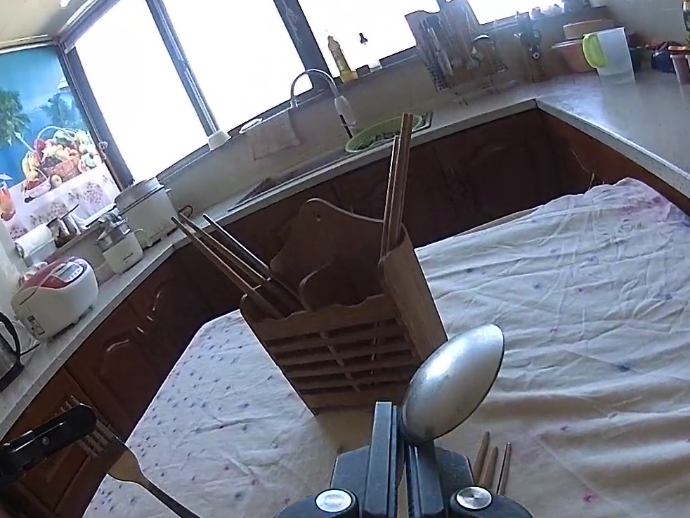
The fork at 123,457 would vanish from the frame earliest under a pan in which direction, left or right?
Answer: Right
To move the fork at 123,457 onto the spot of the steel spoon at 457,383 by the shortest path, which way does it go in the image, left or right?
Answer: Right
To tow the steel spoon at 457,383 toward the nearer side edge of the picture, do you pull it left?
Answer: No
